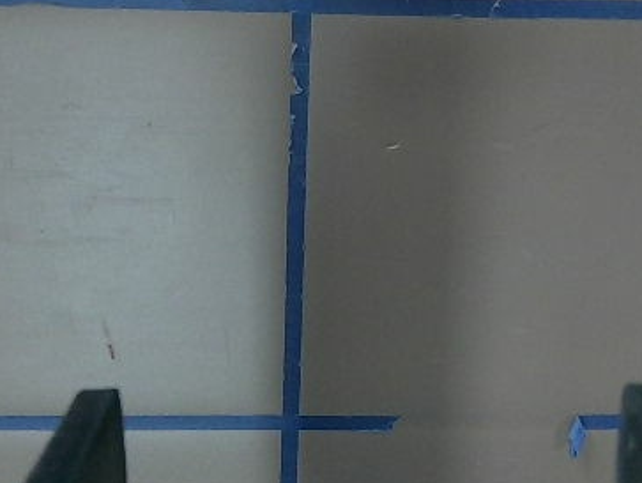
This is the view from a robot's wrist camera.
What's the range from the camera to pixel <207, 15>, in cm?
About 41.4cm

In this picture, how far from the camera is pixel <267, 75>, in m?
About 0.424m

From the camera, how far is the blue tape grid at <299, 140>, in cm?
About 43.5cm

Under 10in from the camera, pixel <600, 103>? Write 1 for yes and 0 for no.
0

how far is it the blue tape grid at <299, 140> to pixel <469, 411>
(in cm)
About 18.9cm

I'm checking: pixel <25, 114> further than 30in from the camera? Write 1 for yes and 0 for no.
0

